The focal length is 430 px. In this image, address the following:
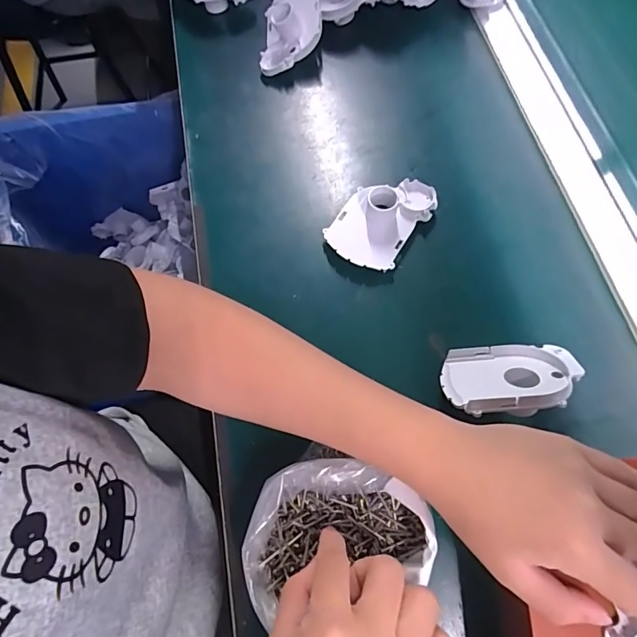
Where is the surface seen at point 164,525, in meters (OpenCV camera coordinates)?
(-0.105, 0.141, 0.296)

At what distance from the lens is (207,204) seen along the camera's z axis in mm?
413

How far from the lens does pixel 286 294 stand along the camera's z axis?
1.241ft

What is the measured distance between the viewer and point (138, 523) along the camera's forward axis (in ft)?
0.835

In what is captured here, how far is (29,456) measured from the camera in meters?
0.204

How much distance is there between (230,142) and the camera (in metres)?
0.442

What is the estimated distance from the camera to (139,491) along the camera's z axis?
0.266m

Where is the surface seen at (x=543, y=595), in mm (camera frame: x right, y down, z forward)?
(112, 138, 217)

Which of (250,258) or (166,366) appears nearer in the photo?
(166,366)

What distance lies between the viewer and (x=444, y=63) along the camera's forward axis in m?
0.459

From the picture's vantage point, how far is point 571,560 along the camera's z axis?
8.01 inches

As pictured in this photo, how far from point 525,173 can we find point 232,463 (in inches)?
14.74

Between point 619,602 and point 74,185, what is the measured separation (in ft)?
2.853

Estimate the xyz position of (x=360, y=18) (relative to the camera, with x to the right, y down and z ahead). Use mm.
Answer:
(46, -326, 471)

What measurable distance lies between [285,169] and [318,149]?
4.0 centimetres

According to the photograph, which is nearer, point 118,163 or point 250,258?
point 250,258

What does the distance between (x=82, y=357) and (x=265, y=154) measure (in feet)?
0.921

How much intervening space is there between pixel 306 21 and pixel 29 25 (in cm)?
79.0

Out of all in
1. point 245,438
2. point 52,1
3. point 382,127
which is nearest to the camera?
point 245,438

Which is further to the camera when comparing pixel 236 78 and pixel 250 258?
pixel 236 78

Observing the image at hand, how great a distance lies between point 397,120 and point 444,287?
0.615ft

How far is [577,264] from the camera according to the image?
38.9 cm

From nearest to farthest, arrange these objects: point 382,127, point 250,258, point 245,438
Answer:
point 245,438, point 250,258, point 382,127
